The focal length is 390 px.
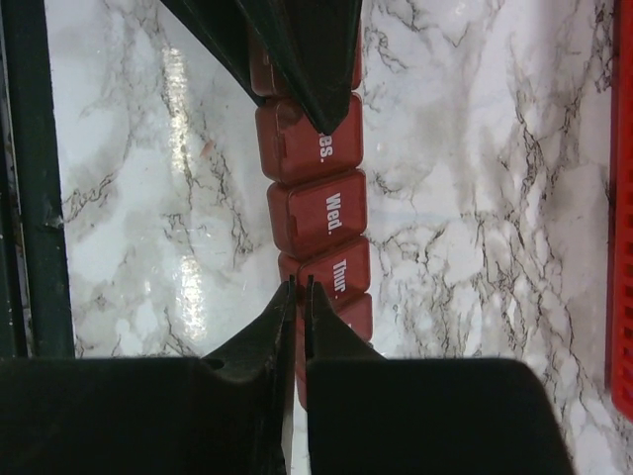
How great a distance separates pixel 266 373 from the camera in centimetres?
6.7

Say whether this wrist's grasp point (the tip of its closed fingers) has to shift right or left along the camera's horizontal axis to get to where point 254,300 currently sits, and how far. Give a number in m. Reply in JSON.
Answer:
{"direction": "left", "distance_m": 0.037}

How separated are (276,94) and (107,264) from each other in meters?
0.18

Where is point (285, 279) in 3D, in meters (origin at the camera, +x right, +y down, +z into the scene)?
(-0.014, 0.016, 0.158)

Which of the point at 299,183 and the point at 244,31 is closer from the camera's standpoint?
the point at 244,31

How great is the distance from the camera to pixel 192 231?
249mm

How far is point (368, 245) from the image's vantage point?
0.17m

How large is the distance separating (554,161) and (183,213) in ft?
0.81

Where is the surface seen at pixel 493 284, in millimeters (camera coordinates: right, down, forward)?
(121, 31, 268)

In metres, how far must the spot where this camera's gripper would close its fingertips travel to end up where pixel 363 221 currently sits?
0.04

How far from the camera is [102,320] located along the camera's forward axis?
25.2 cm

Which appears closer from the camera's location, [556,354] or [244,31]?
[244,31]

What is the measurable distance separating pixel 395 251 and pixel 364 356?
18.6 centimetres

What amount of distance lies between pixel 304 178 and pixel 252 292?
0.439ft

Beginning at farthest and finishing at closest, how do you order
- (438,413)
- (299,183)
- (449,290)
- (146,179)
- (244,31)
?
(449,290)
(146,179)
(299,183)
(244,31)
(438,413)

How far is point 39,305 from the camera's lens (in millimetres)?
253

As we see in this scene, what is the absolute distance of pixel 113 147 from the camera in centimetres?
23.9

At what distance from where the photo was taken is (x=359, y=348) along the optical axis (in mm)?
85

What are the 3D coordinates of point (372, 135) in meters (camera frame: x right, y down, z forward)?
(0.034, -0.067, 0.249)

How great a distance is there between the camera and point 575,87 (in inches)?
10.02

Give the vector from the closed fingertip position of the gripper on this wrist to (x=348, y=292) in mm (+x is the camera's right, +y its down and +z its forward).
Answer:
(19, 3, 19)

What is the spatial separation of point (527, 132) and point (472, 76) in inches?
2.08

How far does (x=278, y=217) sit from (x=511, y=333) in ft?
0.70

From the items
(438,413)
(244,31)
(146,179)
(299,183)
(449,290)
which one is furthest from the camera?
(449,290)

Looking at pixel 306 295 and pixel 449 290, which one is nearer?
pixel 306 295

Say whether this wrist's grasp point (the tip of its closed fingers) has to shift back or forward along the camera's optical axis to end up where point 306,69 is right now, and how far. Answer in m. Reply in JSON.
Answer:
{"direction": "back", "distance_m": 0.033}

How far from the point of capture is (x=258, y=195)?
249 mm
